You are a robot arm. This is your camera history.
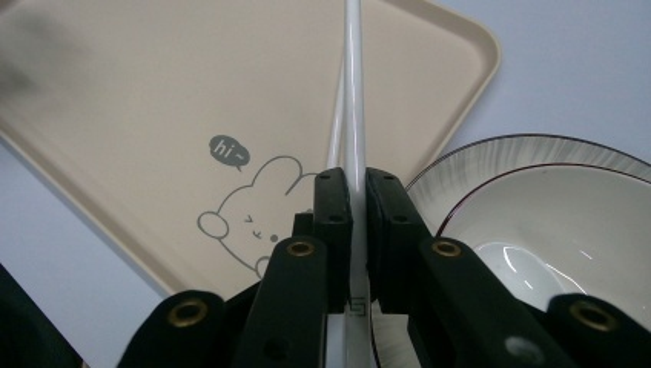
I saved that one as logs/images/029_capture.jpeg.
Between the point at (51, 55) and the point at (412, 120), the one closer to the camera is the point at (412, 120).
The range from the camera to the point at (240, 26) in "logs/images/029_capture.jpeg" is 10.5 in.
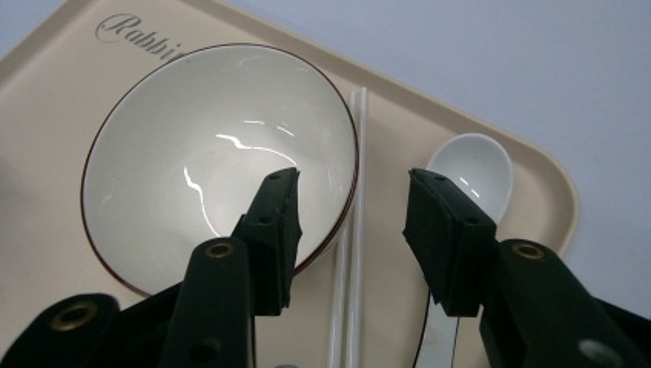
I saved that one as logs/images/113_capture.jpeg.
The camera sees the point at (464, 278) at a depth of 3.0 in.
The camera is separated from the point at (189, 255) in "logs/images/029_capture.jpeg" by 7.8 in.
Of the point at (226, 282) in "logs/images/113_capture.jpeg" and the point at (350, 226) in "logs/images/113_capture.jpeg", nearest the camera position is the point at (226, 282) in "logs/images/113_capture.jpeg".
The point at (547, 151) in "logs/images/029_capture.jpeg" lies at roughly 7.3 in from the camera.
